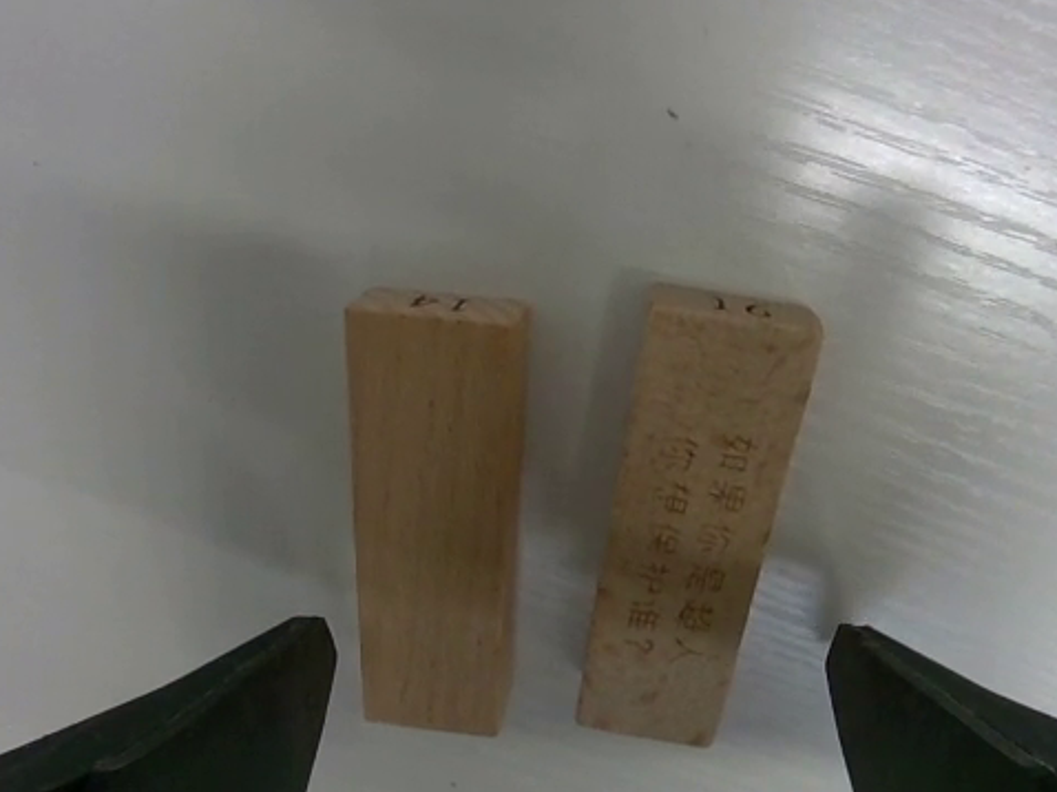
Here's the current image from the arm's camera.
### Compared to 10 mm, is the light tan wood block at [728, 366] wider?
Yes

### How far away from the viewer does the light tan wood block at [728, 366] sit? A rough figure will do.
12 cm

